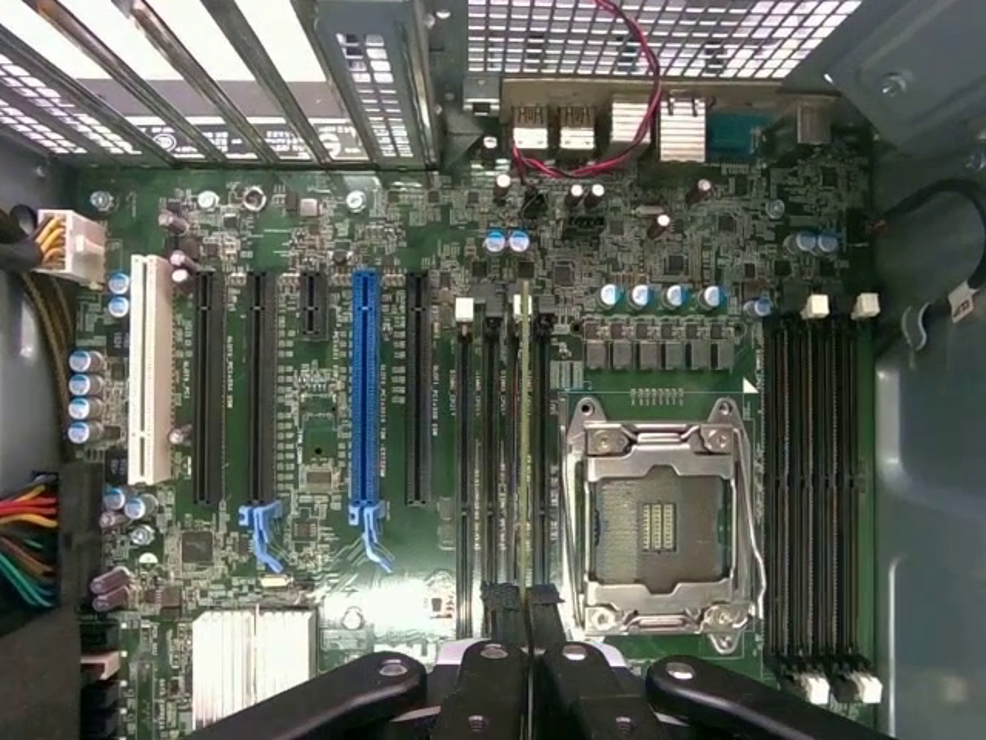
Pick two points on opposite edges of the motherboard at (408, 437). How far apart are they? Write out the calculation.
Physical size ≈ 31.7 cm
Endpoints: (76, 447), (871, 424)
Size in pixels = sqrt((871 - 76)^2 + (447 - 424)^2) = 795 px
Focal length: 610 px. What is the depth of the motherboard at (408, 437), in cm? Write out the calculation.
Distance from the camera = focal length * physical size / size in pixels = 610 * 31.7 / 795 = 24.3 cm
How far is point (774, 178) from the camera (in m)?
0.248
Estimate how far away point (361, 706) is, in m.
0.081
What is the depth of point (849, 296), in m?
0.231
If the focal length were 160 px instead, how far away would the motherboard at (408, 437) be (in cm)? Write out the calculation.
Distance from the camera = focal length * physical size / size in pixels = 160 * 31.7 / 795 = 6.4 cm
